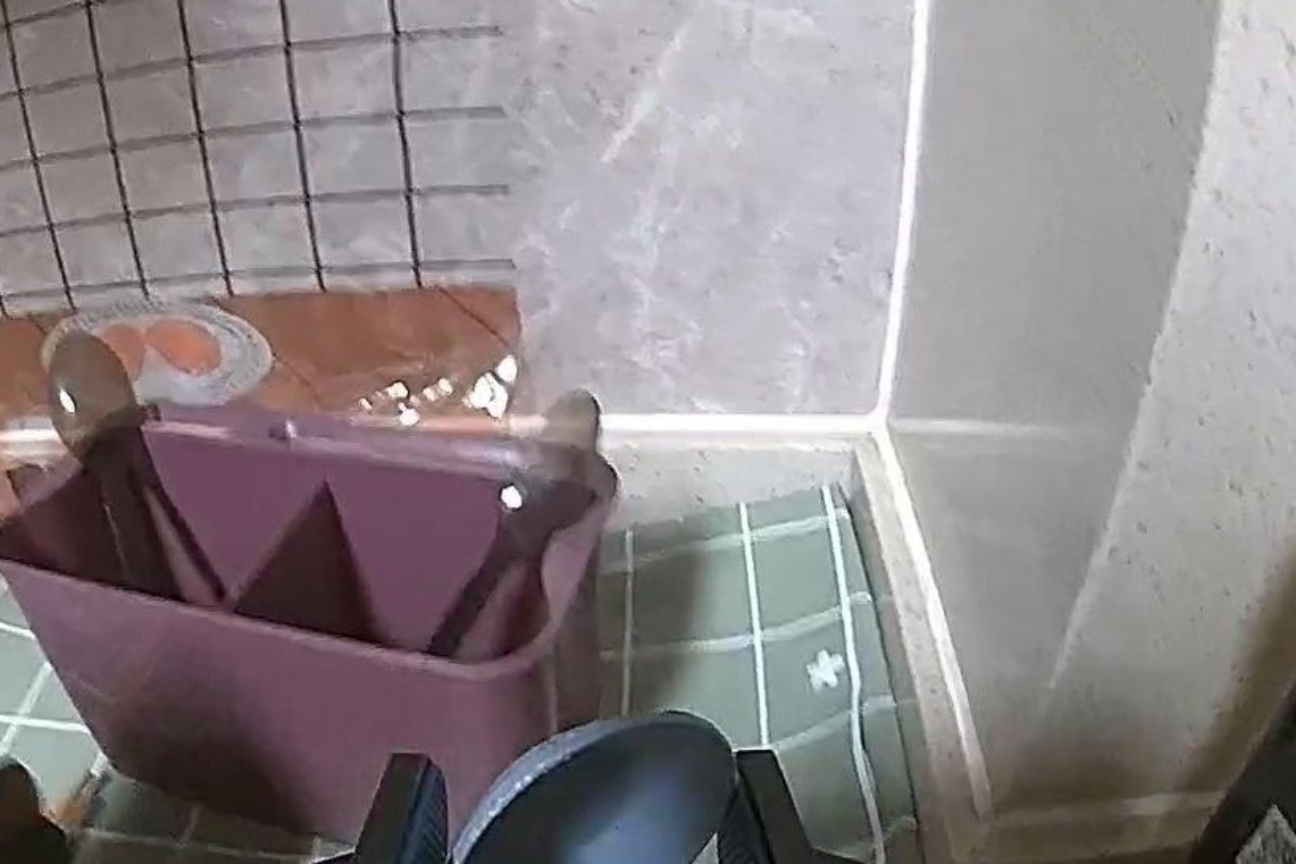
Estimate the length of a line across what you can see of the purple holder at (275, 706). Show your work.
Actual size ~ 13.4 cm
Opposite edges: (269, 821), (319, 420)
Size in the image = sqrt((319 - 269)**2 + (821 - 420)**2) = 404 px
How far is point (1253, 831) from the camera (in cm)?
15.5
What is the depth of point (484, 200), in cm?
35.0
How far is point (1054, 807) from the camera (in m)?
0.240
